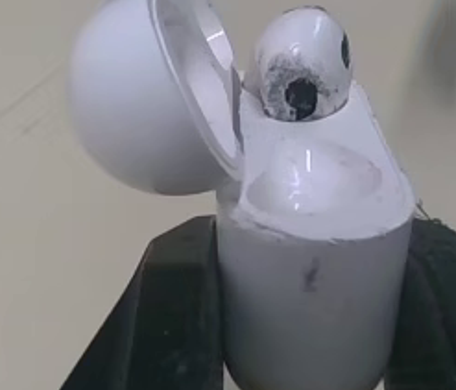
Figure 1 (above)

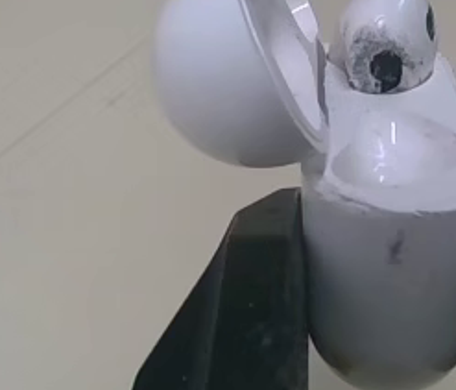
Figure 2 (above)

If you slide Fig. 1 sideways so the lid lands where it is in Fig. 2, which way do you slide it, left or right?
right
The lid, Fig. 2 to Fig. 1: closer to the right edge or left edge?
left edge
